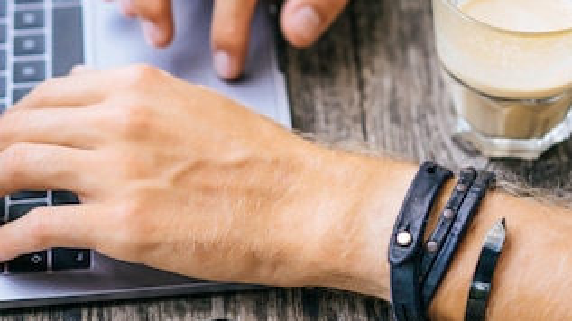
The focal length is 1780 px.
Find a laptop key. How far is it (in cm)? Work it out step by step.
Position in the image: (67, 38)
Edge pixels: (65, 73), (67, 8)
Span in the image = √((67 - 65)² + (73 - 8)²) = 65 px
True span ≈ 2.7 cm
Depth = focal length × true span / span in the image = 1780 × 2.7 / 65 = 73.9 cm
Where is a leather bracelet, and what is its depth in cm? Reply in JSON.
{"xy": [414, 249], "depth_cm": 64.8}
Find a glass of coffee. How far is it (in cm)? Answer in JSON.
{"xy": [522, 26], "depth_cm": 71.0}
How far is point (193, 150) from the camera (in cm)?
68.3
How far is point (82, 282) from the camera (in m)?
0.672
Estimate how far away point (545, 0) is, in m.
0.719
